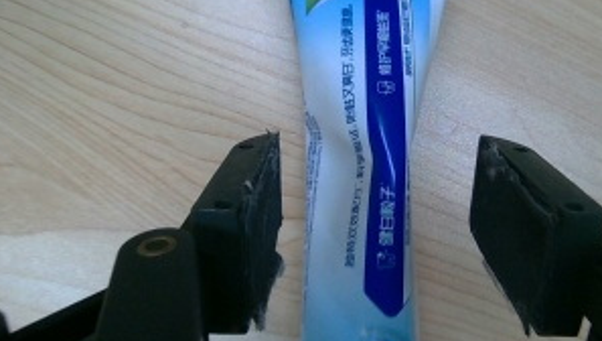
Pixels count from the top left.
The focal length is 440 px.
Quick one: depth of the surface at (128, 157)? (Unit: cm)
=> The camera is 16.1 centimeters from the surface at (128, 157).
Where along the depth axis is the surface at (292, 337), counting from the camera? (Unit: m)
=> Around 0.151 meters.
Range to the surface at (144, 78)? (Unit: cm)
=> Looks like 16.4 centimeters.
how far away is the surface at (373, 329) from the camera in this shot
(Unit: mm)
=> Estimated at 113 millimeters.
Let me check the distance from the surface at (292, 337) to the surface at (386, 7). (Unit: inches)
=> That's roughly 4.4 inches.
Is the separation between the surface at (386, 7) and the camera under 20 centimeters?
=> Yes
